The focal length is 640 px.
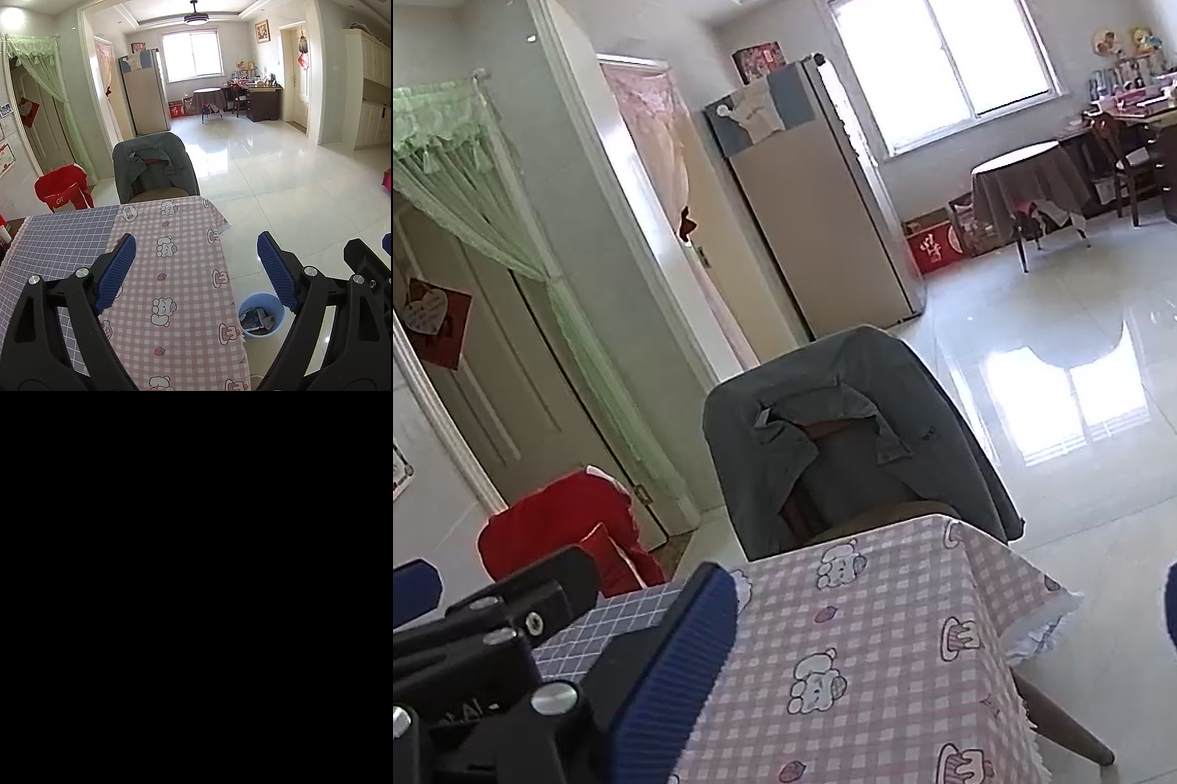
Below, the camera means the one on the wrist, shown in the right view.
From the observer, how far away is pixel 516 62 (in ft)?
7.213

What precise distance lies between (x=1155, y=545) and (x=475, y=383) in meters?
2.572

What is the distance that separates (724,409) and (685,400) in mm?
1300

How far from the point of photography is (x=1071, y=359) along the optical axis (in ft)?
8.065

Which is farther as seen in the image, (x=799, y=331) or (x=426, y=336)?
(x=799, y=331)

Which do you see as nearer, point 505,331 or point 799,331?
point 505,331

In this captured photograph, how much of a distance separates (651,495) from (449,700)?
274.6cm

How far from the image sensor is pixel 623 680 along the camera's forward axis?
93 millimetres

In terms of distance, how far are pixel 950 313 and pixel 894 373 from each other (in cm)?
262.3

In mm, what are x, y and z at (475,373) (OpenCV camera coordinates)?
(-1345, -82, 2500)

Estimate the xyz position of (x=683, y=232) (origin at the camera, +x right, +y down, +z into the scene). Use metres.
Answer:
(-0.483, -0.711, 2.812)

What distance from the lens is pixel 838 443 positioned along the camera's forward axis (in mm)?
1370

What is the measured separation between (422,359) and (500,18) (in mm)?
1429

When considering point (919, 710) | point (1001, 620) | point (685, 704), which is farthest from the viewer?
point (1001, 620)

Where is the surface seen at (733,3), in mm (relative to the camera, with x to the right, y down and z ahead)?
(-542, -2821, 4064)

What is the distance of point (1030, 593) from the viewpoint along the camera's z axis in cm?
72.7

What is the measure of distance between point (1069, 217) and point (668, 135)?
251.4 centimetres

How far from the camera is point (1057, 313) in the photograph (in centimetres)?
294.6

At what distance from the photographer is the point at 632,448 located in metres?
2.657

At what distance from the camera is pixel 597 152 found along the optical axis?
229.8 centimetres

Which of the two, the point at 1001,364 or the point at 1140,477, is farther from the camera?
the point at 1001,364

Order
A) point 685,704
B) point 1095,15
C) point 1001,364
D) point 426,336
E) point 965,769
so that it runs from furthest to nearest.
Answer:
point 1095,15 → point 1001,364 → point 426,336 → point 965,769 → point 685,704

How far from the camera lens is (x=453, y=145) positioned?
1.991m
